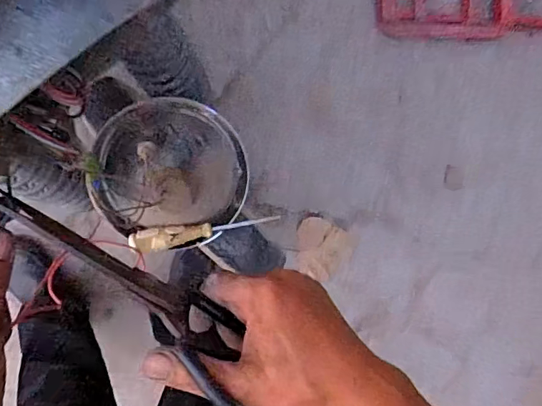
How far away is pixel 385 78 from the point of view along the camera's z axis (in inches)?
44.30

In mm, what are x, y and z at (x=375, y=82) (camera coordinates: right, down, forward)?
(244, -283, 1116)

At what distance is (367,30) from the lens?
43.44 inches

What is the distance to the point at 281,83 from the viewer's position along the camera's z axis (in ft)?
3.600

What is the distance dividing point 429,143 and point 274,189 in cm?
39.9

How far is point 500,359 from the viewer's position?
1.294 meters

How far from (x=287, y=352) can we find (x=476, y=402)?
126.9 cm

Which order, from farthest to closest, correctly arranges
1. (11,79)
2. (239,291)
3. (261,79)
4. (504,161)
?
(504,161)
(261,79)
(239,291)
(11,79)

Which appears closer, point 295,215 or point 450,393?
point 295,215

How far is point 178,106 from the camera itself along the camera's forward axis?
53.3 cm

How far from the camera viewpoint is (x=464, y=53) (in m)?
1.171

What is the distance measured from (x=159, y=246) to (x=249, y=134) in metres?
0.592

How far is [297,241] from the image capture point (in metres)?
1.162

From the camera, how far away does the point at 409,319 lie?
1252 mm

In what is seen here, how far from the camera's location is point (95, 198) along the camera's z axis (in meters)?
0.545

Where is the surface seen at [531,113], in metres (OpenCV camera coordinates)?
(0.677, -0.233, 1.234)

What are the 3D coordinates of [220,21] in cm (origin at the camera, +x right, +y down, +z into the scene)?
(-11.0, -39.6, 103.8)

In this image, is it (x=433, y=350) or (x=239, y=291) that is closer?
(x=239, y=291)

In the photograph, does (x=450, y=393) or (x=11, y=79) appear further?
(x=450, y=393)

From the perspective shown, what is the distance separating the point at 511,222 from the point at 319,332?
1.120 meters

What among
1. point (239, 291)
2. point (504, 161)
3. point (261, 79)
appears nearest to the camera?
point (239, 291)

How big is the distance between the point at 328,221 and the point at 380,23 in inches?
18.75

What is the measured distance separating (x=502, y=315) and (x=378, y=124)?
0.628 metres
